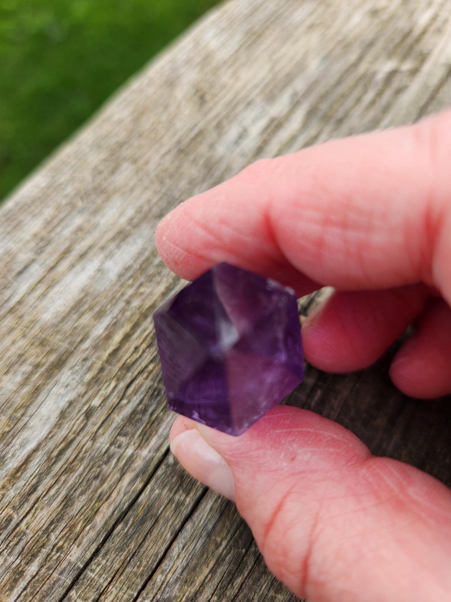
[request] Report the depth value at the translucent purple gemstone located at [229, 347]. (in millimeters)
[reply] 100 mm
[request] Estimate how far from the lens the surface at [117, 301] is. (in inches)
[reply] 5.6 in
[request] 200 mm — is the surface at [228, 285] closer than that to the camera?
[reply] yes
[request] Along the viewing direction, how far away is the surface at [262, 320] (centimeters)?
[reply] 10.4 cm
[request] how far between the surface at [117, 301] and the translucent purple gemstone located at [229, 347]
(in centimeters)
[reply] 4.9 cm
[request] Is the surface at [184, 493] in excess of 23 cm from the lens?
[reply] no
